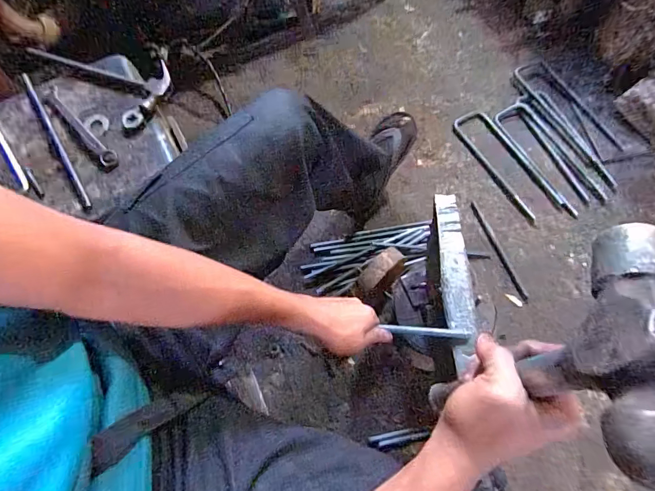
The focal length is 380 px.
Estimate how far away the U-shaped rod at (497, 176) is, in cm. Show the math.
Opposite edges: (453, 121), (535, 219)
True span parallel to the image plane ≈ 36.8 cm
Span in pixels = √((535 − 453)² + (219 − 121)²) = 128 px
Distance from the camera = focal length × true span ÷ span in pixels = 380 × 36.8 ÷ 128 = 109.2 cm
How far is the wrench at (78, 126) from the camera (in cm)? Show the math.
Opposite edges: (47, 92), (115, 168)
True span parallel to the image plane ≈ 17.5 cm
Span in pixels = √((115 − 47)² + (168 − 92)²) = 102 px
Distance from the camera = focal length × true span ÷ span in pixels = 380 × 17.5 ÷ 102 = 65.2 cm
